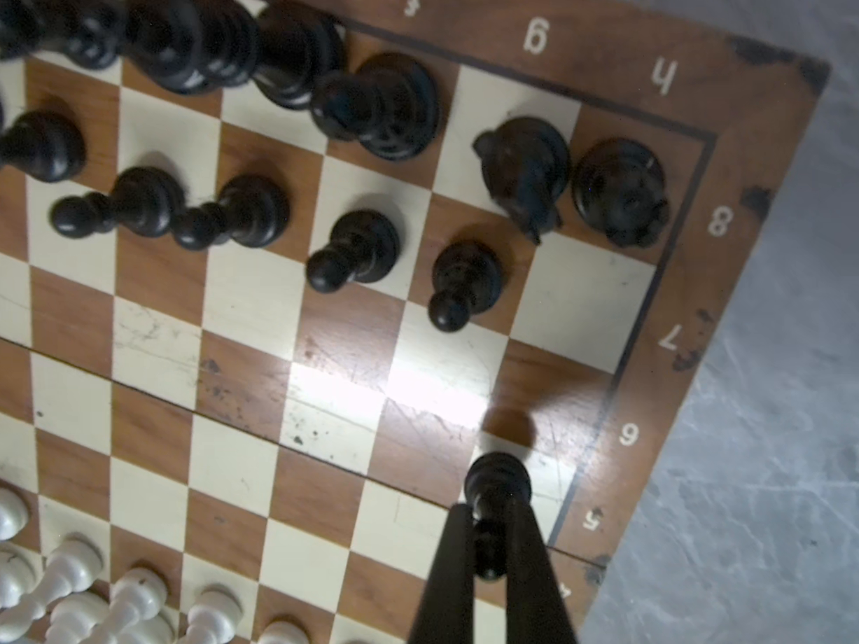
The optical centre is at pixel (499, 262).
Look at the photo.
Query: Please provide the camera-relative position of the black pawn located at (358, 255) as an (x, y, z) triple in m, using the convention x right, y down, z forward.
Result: (-0.027, -0.001, 0.096)
